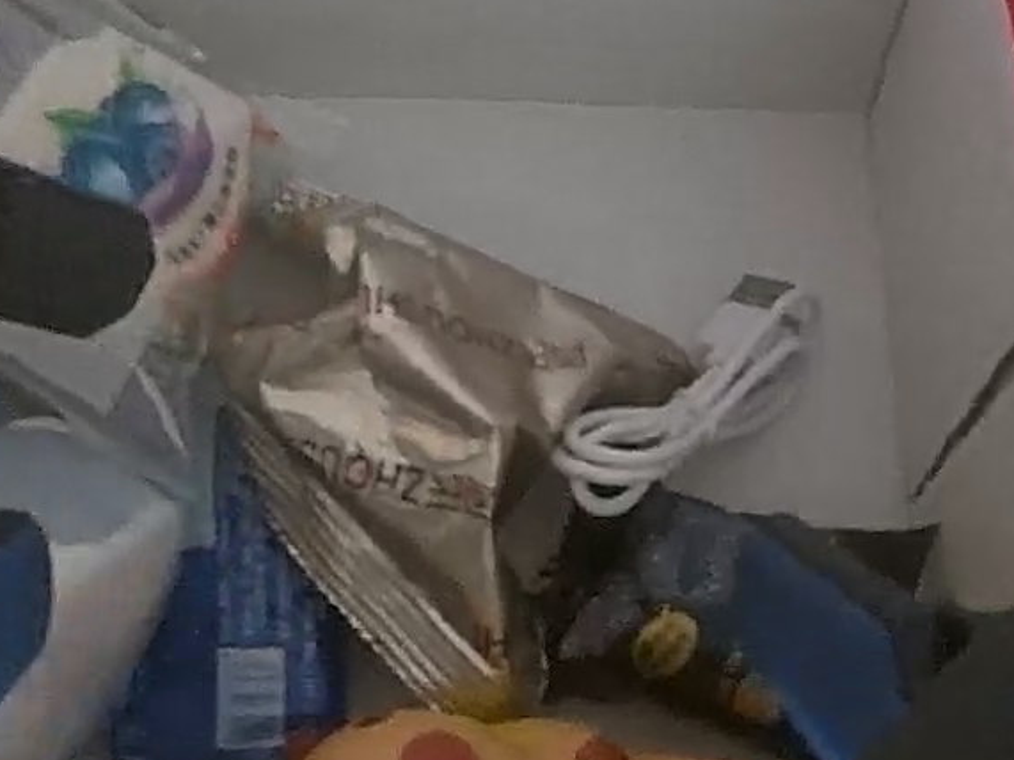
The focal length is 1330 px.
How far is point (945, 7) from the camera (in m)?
0.24
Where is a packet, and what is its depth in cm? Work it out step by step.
Pixel: (405, 377)
Edge pixels: (335, 602), (491, 258)
Span in the image = √((491 - 335)² + (602 - 258)²) = 378 px
Physical span ≈ 6.9 cm
Distance from the camera = focal length · physical span / span in the image = 1330 · 6.9 / 378 = 24.3 cm
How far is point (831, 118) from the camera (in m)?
0.30
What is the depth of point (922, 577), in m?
0.23
